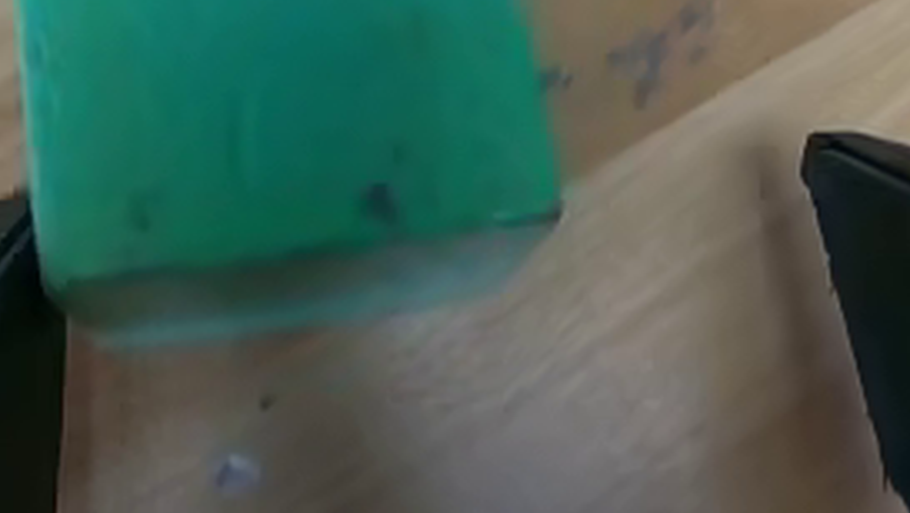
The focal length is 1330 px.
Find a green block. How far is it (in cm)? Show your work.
Location: (285, 98)
Edges: (24, 83), (523, 21)
Size in the image = √((523 - 24)² + (83 - 21)²) = 503 px
True size ≈ 4.2 cm
Depth = focal length × true size / size in the image = 1330 × 4.2 / 503 = 11.1 cm
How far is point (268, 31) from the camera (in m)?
0.11
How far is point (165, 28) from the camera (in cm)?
11.3
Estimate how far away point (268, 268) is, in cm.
11.3
